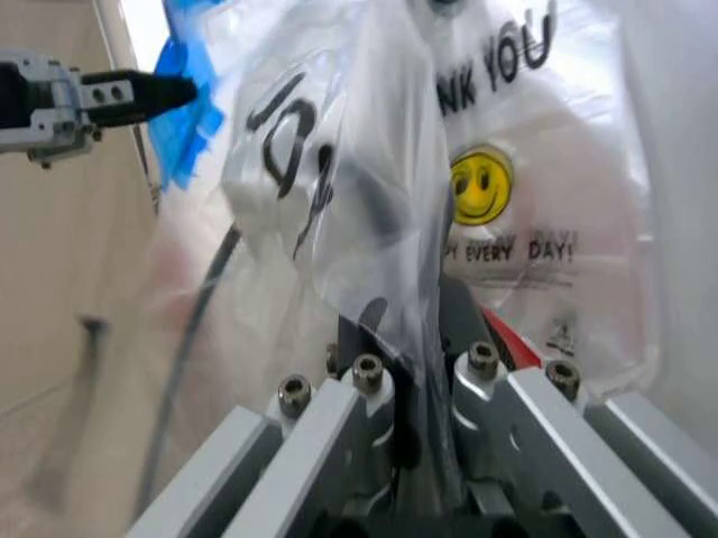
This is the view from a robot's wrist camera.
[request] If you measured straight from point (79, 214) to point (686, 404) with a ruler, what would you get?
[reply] Estimated: 222 cm.
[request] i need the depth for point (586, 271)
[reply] About 31 cm from the camera.
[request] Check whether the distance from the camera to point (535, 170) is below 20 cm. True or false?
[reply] false
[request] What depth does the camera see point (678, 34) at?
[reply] Roughly 29 cm from the viewpoint.
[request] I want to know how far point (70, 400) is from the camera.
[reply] Somewhere near 147 cm.
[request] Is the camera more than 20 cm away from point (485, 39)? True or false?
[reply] true
